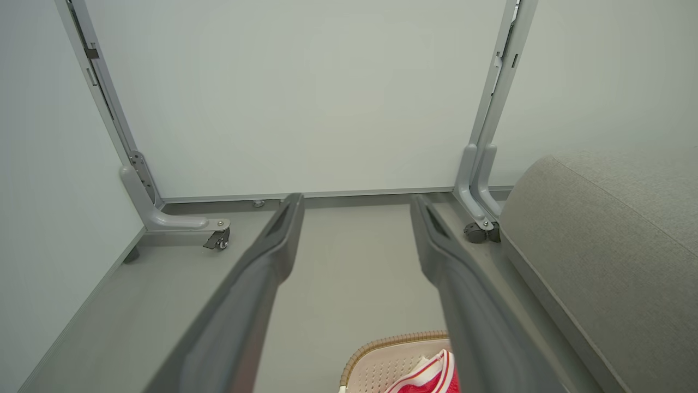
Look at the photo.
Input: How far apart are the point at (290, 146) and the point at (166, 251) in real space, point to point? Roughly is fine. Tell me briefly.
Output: I'd say 18 inches.
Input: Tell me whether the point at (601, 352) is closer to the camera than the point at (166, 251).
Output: yes
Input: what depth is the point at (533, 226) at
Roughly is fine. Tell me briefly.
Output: The depth is 23 inches.
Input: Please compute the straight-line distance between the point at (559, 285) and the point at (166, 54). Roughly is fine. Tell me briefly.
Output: Close to 38 inches.
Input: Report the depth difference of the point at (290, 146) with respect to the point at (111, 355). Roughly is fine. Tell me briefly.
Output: By about 10 inches.
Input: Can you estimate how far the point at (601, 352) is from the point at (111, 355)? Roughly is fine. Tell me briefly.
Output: I'd say 35 inches.
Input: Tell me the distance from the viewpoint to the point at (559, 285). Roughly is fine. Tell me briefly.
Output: The point at (559, 285) sits about 20 inches away.
